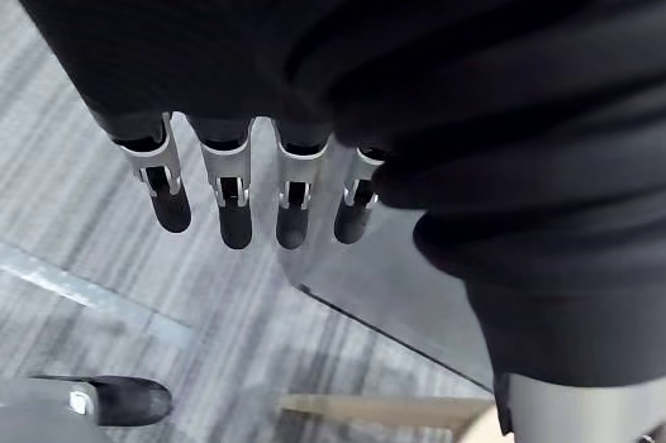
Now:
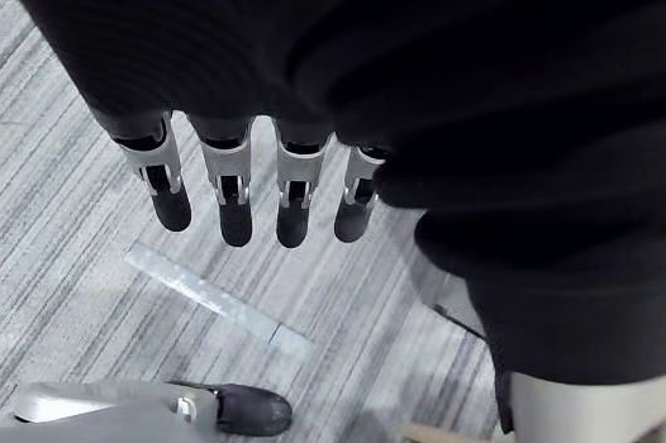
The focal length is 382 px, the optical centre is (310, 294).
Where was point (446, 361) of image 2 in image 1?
[315, 336]
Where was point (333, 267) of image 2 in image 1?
[204, 254]
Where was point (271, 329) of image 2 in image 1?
[145, 318]
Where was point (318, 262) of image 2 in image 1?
[189, 249]
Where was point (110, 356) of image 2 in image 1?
out of view
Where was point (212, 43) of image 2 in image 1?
on the gripper
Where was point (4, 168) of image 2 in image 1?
out of view
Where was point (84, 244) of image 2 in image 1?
out of view
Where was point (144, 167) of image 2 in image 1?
on the gripper
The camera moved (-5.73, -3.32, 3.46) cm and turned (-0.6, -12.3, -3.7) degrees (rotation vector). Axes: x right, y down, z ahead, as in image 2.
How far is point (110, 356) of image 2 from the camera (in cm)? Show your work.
In image 1: out of view, so can't triangulate
Estimated depth ~ 50.4 cm
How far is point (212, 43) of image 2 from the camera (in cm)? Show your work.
In image 1: it moves with the camera, so can't triangulate
Estimated depth ~ 5.8 cm
